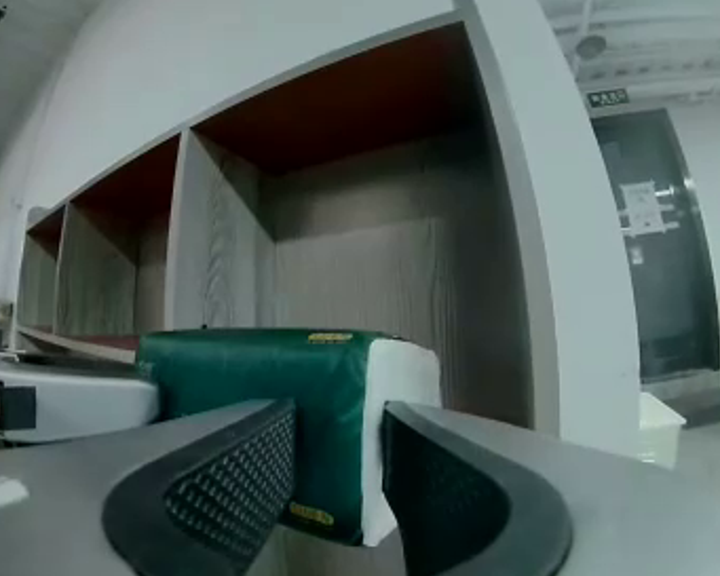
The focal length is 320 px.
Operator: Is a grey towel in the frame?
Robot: No
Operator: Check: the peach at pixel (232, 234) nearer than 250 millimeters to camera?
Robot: Not in view
